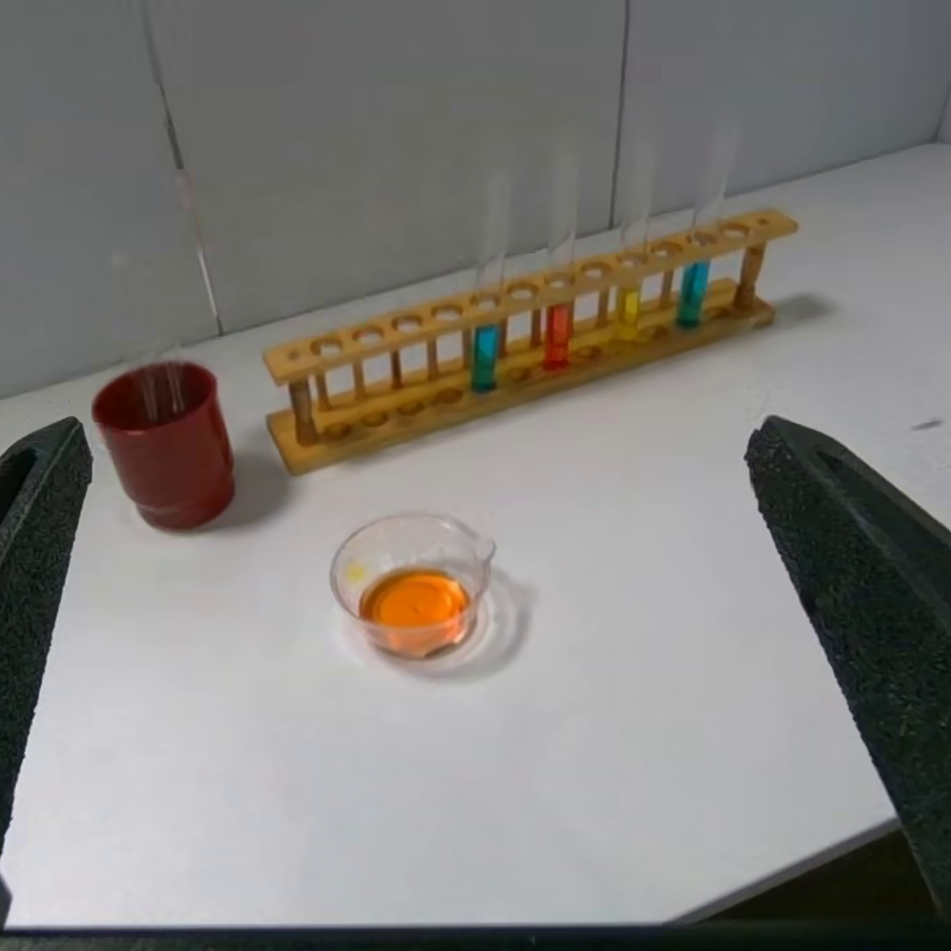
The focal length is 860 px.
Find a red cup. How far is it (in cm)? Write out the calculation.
Pixel: (163, 433)
Opposite edges: (147, 365), (183, 528)
Size in the image = √((183 - 147)² + (528 - 365)²) = 167 px
Real size ≈ 11.1 cm
Distance from the camera = focal length × real size / size in the image = 860 × 11.1 / 167 = 57.2 cm
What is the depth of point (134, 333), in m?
0.74
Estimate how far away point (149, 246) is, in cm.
70.3
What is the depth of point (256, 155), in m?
0.68
